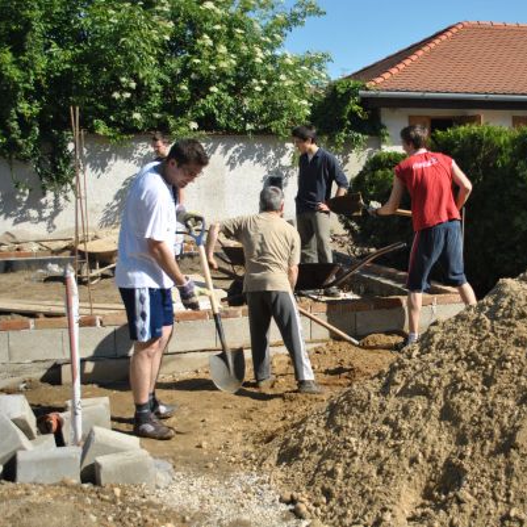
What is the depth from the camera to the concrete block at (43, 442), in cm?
432.4
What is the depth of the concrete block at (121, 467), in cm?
407.4
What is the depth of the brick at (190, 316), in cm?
634.8
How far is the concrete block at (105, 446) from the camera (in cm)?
421.1
